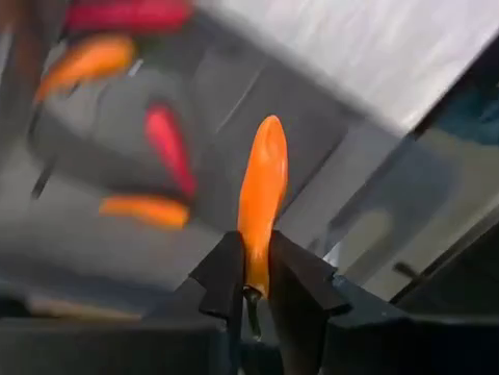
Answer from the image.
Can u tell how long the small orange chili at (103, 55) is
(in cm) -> ~5 cm
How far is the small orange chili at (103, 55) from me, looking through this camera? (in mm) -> ~169 mm
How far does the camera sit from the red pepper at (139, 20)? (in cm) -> ~17 cm
